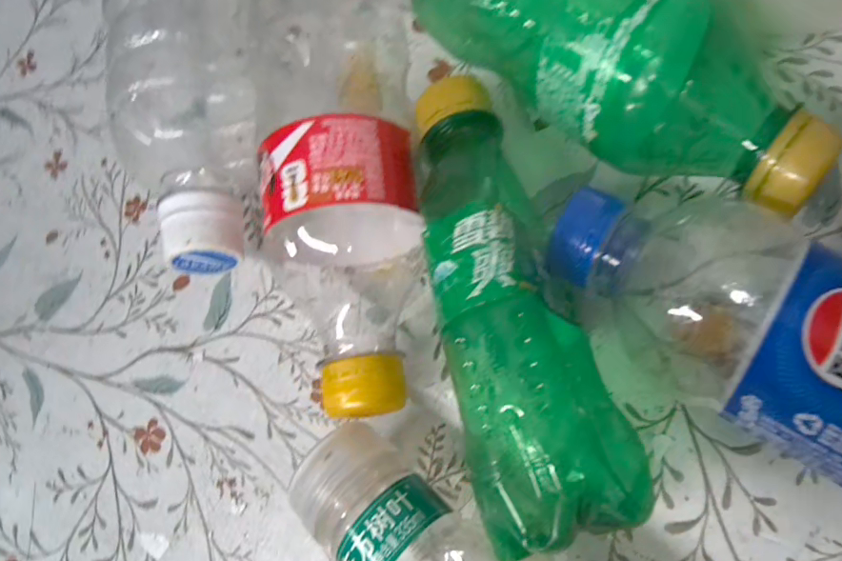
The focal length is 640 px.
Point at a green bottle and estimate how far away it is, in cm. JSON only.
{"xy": [560, 472], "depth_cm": 17.8}
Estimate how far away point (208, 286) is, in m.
0.29
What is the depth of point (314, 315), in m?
0.23
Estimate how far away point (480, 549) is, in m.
0.20
